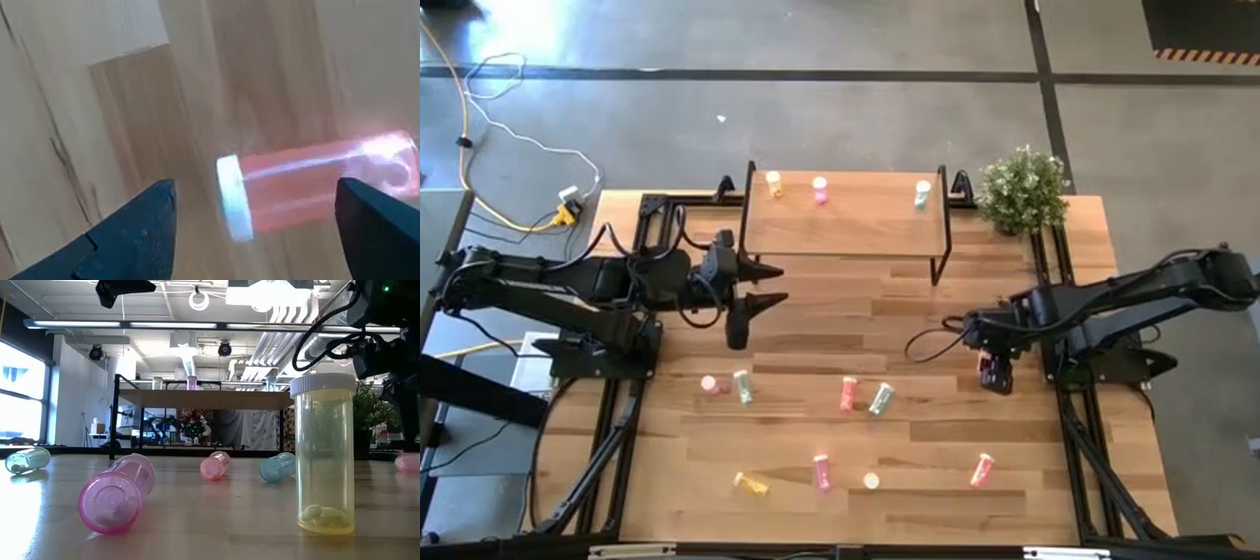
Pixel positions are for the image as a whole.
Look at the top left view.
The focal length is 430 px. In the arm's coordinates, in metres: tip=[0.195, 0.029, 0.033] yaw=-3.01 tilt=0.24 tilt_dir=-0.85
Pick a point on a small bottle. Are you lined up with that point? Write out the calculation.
Small bottle: at (319, 184)
Spot straight below the gripper: (268, 160)
Error right in the image ≈ 0.017 m
Error up in the image ≈ -0.007 m
Image right, in the arm's axes = (cos(yaw), sin(yaw)) = (cos(-3.01), sin(-3.01)) = (-0.991, -0.131)
Image up, in the arm's axes = (-sin(yaw), cos(yaw)) = (0.131, -0.991)
Move = error right × image right + error up × image up = 0.017 × (-0.991, -0.131) + (-0.007) × (0.131, -0.991) = (-0.018, 0.005) m
Target = tip + move = (0.195, 0.029) + (-0.018, 0.005) = (0.177, 0.034) m
Length of the move = √((-0.018)² + 0.005²) = 0.019 m
Lined up (within 0.02 m)? 0.019 < 0.02, so yes
